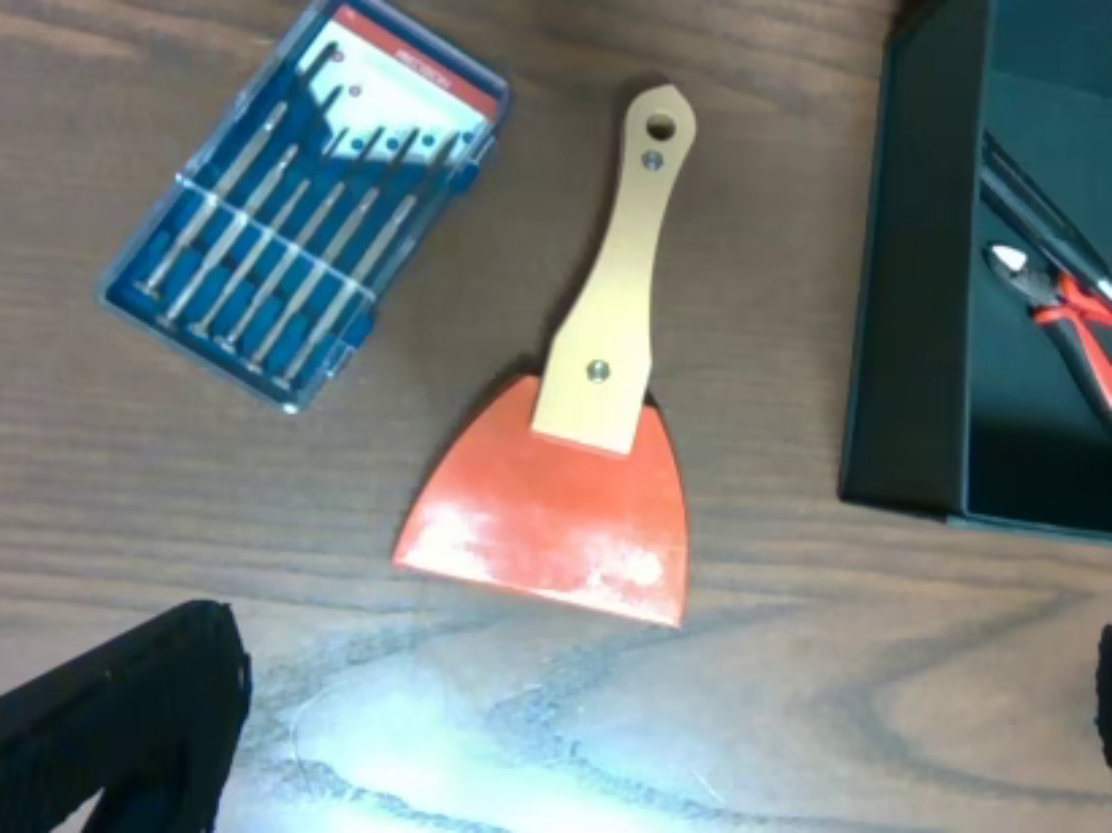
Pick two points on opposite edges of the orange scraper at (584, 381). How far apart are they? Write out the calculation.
Physical size ≈ 17.6 cm
Edges: (536, 596), (650, 89)
Size in the image = √((650 − 536)² + (596 − 89)²) = 520 px
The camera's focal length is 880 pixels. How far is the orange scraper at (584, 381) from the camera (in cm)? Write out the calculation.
Distance from the camera = focal length × physical size ÷ size in the image = 880 × 17.6 ÷ 520 = 29.8 cm
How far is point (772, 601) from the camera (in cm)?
31.0
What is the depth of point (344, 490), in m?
0.29
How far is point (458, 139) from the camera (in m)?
0.30
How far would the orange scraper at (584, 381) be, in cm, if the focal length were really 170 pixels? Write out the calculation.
Distance from the camera = focal length × physical size ÷ size in the image = 170 × 17.6 ÷ 520 = 5.8 cm
